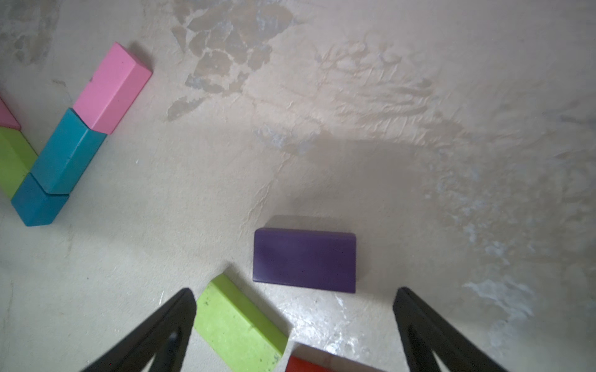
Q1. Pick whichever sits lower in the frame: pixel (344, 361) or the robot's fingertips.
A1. Pixel (344, 361).

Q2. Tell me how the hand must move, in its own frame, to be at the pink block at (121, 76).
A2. 13.3 centimeters to the left, 8.5 centimeters up and 11.2 centimeters forward.

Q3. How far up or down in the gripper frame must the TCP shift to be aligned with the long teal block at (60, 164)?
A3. 2.7 centimeters up.

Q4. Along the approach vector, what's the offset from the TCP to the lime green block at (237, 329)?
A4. About 1.4 centimeters.

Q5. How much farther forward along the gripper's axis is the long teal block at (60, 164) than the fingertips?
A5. About 9.1 centimeters.

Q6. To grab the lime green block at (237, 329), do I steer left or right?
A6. Left.

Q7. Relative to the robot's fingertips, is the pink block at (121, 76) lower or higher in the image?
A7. Higher.

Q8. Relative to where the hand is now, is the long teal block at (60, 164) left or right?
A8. Left.

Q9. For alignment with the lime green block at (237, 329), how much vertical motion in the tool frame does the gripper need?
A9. 4.4 centimeters down.

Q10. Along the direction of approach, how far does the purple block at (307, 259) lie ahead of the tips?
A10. About 2.9 centimeters.

